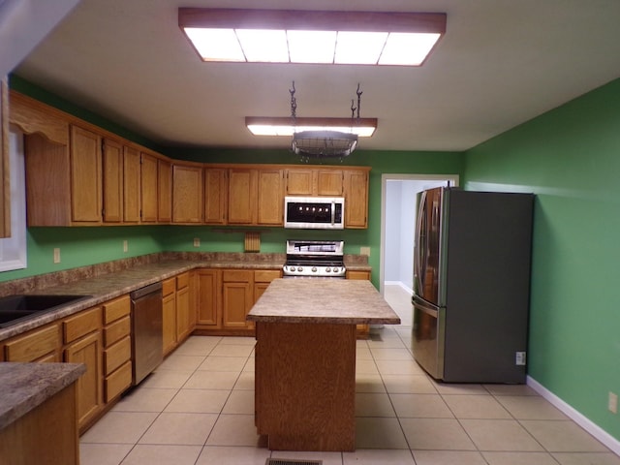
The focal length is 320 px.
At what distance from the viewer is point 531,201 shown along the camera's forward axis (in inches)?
117

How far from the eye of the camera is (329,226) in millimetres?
4246

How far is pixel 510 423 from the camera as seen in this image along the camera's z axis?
241 centimetres

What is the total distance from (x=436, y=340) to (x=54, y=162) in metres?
3.52

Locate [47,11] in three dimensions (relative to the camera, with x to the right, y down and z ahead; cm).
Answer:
(-80, -67, 97)

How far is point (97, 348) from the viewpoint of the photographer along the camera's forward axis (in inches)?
89.8

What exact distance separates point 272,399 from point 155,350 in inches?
63.1

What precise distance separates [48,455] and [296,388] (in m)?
1.29

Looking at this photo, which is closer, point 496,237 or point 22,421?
point 22,421

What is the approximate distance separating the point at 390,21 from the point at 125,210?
2.87 meters

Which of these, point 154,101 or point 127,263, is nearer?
point 154,101

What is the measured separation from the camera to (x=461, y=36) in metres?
1.73

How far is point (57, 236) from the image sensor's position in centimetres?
270

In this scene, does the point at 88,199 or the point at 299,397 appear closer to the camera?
the point at 299,397

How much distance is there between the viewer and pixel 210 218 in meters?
4.32

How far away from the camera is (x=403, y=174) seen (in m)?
4.56

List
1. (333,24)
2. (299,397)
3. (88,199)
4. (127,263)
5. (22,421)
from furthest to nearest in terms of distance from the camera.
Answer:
1. (127,263)
2. (88,199)
3. (299,397)
4. (333,24)
5. (22,421)

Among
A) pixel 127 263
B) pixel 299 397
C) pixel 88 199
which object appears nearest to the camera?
pixel 299 397

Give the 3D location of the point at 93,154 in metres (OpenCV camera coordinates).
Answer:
(-1.81, -0.65, 2.67)

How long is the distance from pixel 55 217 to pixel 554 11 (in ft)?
11.0

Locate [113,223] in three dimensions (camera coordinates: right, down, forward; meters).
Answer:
(-1.84, -0.09, 3.00)

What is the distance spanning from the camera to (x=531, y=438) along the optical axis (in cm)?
224

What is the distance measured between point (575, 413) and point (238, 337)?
3405 mm
